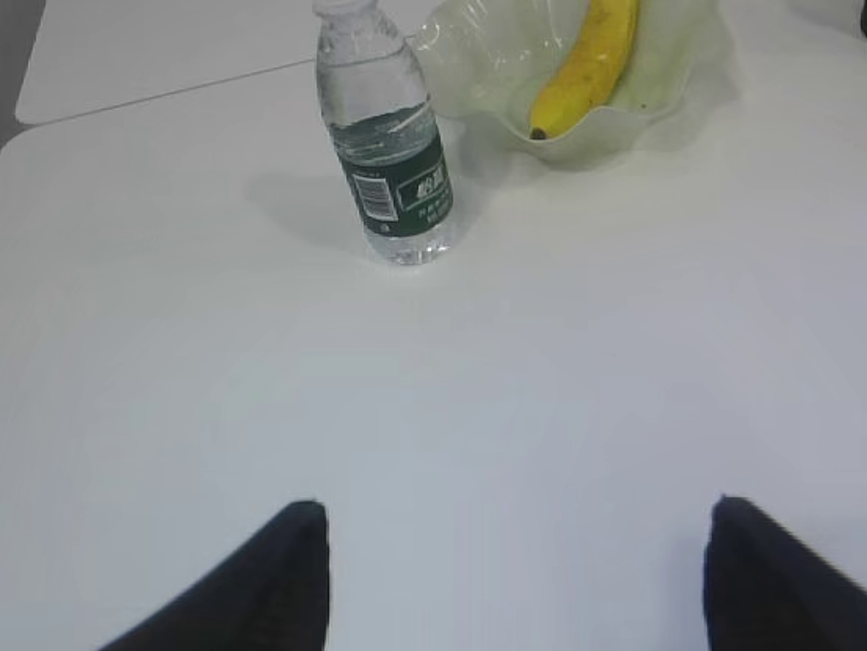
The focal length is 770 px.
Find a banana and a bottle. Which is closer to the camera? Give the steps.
Banana: pixel (585, 79), depth ≈ 52.4 cm
Bottle: pixel (380, 121), depth ≈ 40.1 cm
Depths: 40.1 < 52.4
Closer to the camera: bottle
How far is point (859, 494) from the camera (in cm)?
35.3
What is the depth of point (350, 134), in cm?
40.5
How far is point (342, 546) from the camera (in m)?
0.368
